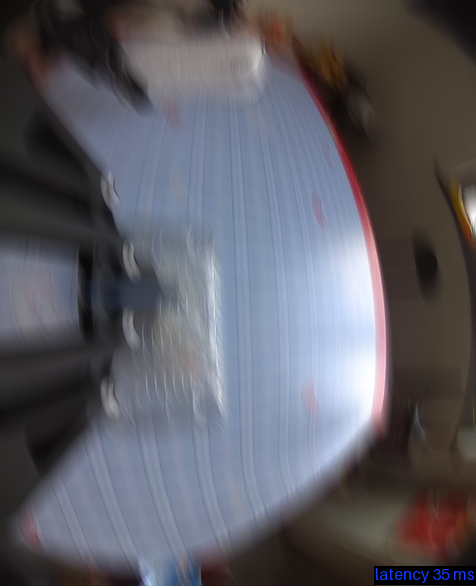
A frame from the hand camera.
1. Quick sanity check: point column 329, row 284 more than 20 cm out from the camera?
yes
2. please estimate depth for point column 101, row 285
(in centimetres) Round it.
7 cm
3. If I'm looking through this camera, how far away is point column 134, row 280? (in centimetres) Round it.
9 cm
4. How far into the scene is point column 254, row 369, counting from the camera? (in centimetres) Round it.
21 cm
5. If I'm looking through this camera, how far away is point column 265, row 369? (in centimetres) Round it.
22 cm
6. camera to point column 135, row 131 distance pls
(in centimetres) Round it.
19 cm
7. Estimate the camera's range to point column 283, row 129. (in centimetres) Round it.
32 cm
